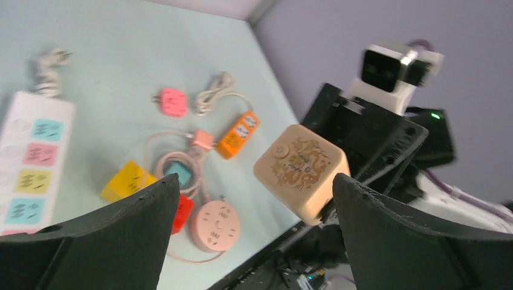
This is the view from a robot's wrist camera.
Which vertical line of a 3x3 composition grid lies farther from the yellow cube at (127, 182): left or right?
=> Right
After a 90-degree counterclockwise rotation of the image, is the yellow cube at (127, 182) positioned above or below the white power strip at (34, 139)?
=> Above
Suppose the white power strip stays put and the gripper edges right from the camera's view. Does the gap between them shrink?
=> No
